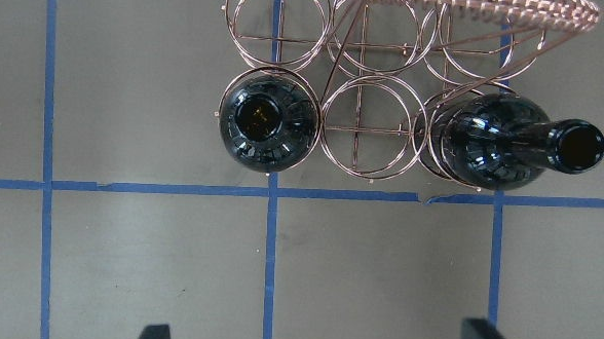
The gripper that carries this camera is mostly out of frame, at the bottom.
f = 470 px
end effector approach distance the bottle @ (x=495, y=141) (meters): 0.16
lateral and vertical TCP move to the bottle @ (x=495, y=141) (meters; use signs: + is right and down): [+0.13, -0.05]
